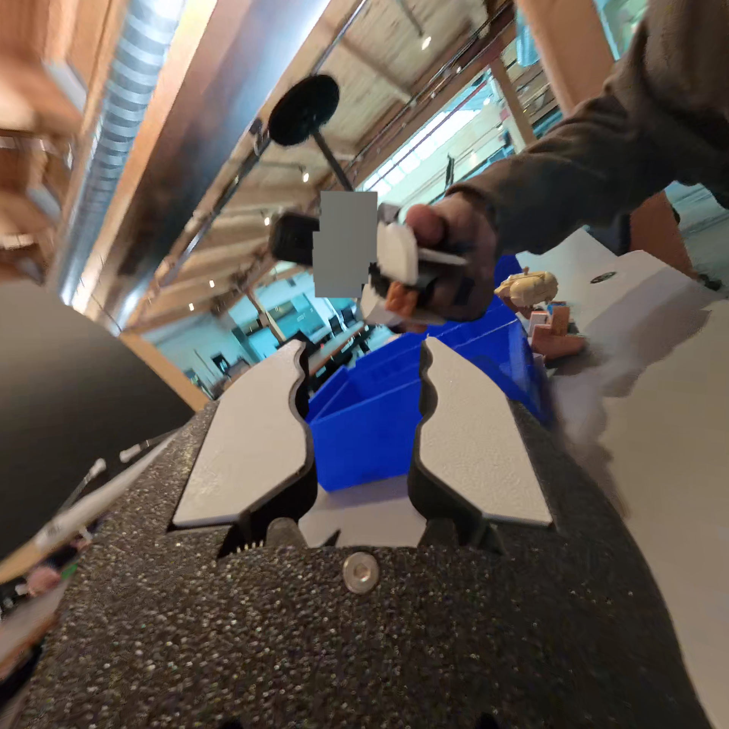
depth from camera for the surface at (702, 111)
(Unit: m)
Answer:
0.258 m
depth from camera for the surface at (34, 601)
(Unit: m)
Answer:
1.339 m
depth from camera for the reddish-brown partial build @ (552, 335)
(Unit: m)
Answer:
0.340 m
